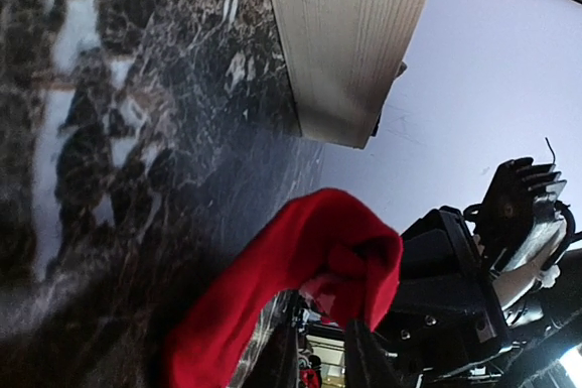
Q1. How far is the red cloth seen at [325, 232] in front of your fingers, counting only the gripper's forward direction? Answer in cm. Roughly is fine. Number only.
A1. 4

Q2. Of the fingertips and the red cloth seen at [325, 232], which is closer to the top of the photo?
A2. the red cloth seen at [325, 232]

